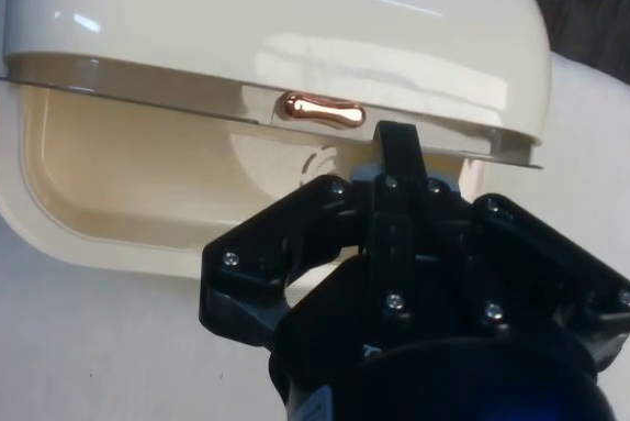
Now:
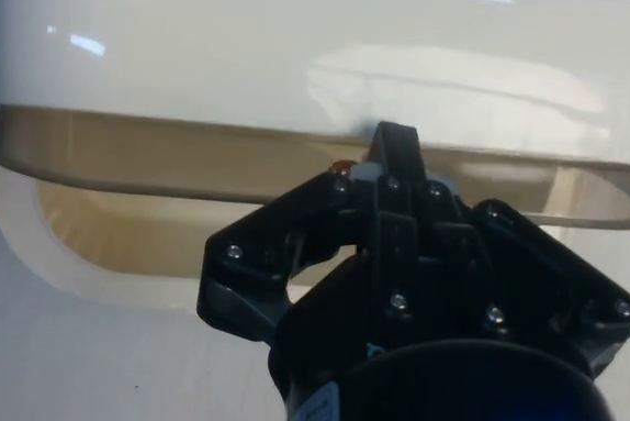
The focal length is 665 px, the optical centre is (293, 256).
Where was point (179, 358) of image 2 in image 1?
[134, 349]
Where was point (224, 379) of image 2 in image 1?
[175, 370]
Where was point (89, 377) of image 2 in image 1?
[48, 365]
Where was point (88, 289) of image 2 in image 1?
[64, 250]
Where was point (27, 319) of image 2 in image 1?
out of view
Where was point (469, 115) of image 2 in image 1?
[388, 84]
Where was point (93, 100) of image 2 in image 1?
[98, 49]
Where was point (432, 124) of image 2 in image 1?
[360, 90]
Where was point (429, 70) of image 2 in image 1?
[357, 48]
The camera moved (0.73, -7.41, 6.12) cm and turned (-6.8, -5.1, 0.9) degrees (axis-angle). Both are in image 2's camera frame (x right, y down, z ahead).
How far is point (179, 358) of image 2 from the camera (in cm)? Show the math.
Match in image 1: (134, 349)
Lens distortion: small
With the camera's turn undone = (134, 349) rotated by (6.8, 5.1, -0.9) degrees = (198, 270)
Disparity in y = 270 - 358 = -88 px
Pixels from centre = 270 - 256 = 14 px
Depth = (focal length · move down - pixels from centre · move ahead) / disparity = (665 · (-7.41) - 14 · 6.12) / (-88) = (-4927.65 - 85.68) / (-88) = -5013.33 / (-88) = 57.0 cm
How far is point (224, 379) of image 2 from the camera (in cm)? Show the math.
Match in image 1: (175, 370)
Lens distortion: small
With the camera's turn undone = (175, 370) rotated by (6.8, 5.1, -0.9) degrees = (238, 290)
Disparity in y = 290 - 379 = -89 px
Pixels from centre = 290 - 256 = 34 px
Depth = (focal length · move down - pixels from centre · move ahead) / disparity = (665 · (-7.41) - 34 · 6.12) / (-89) = (-4927.65 - 208.08) / (-89) = -5135.73 / (-89) = 57.7 cm
